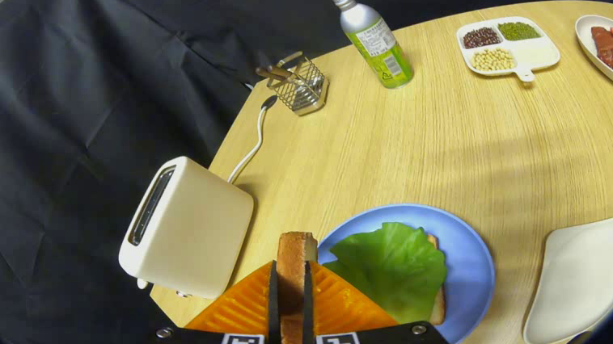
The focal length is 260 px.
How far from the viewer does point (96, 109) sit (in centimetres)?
72.8

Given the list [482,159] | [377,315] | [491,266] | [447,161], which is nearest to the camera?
[377,315]

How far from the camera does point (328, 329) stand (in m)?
0.080

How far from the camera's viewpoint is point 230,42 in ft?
2.908

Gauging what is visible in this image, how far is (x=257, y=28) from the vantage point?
773 mm

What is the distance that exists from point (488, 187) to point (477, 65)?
0.692 ft

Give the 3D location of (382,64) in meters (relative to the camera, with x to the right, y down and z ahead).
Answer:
(0.119, -0.187, 0.362)

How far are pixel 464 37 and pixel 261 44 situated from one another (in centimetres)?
73.2

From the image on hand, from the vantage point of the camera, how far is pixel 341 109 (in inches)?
18.48

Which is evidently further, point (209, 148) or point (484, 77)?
point (209, 148)

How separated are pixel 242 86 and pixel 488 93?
949 millimetres

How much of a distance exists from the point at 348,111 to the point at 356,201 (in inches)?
8.07

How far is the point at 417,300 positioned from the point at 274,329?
0.555 ft

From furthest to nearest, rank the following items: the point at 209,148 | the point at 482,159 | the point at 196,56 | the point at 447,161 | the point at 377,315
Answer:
the point at 209,148, the point at 196,56, the point at 447,161, the point at 482,159, the point at 377,315

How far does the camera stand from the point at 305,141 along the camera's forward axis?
47.9 centimetres

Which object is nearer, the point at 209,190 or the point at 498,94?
the point at 498,94

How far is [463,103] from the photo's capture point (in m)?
0.304

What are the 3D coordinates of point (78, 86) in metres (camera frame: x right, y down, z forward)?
(-0.865, -0.360, 0.670)

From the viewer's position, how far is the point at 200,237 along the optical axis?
34.6cm

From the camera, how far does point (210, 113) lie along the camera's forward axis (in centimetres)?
99.3

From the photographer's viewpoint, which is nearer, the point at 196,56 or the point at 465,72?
the point at 465,72

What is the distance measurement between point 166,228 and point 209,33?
0.907m

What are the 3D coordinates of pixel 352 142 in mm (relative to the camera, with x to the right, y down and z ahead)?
(71, -52, 404)
